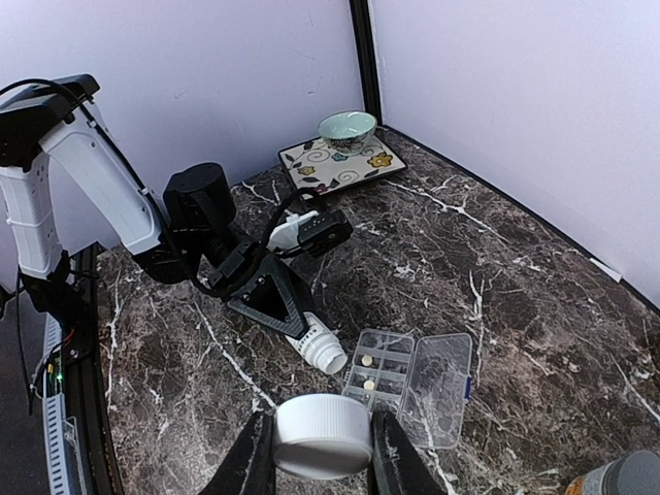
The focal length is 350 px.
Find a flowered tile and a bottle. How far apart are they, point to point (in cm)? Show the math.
Flowered tile: pixel (312, 164), depth ≈ 69.9 cm
Bottle: pixel (320, 345), depth ≈ 28.9 cm
Difference in the image plane ≈ 25.1 cm
Depth difference = 69.9 − 28.9 = 41.0 cm
Straight-line distance = √(difference in the image plane² + depth difference²) = √(25.1² + 41.0²) = 48.1 cm
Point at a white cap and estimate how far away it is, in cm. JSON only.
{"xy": [322, 438], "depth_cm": 7.7}
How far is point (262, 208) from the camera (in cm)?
64.2
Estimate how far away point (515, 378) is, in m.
0.339
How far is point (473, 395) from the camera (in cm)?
33.9
